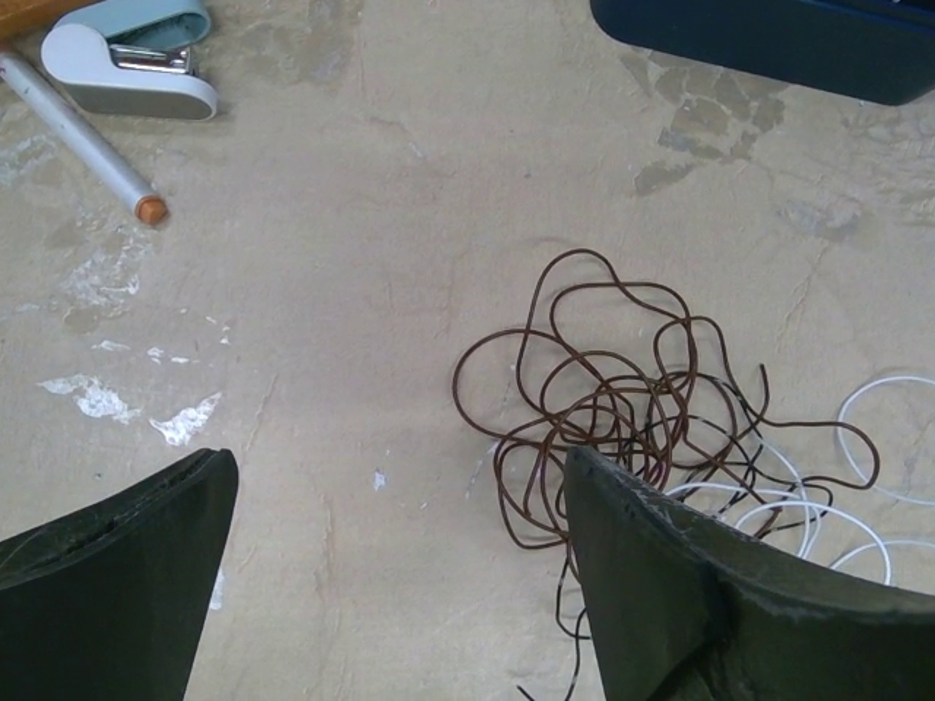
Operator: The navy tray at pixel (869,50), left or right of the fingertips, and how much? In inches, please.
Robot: right 8.2 in
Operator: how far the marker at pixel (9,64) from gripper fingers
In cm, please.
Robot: 25.2 cm
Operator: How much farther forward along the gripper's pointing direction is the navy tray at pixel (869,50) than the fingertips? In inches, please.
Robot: 8.3 in
